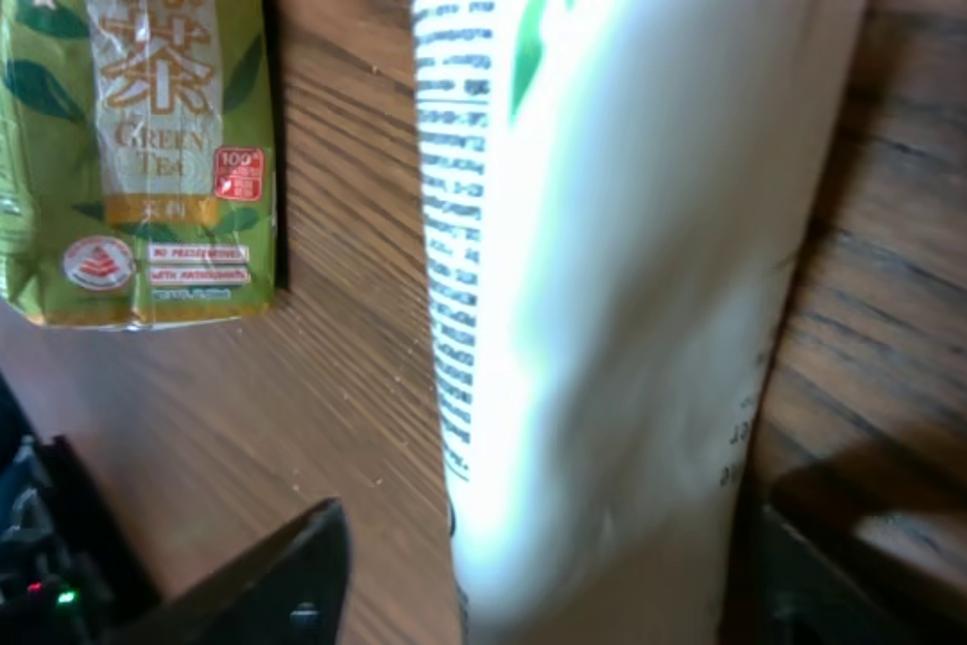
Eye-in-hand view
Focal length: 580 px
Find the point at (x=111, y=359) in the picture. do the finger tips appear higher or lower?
Lower.
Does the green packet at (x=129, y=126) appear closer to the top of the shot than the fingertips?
Yes.
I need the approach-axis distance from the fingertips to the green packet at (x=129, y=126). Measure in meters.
0.069 m.
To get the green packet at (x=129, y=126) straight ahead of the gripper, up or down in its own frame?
Up.
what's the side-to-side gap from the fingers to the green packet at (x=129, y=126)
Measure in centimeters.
9.9 cm to the left.
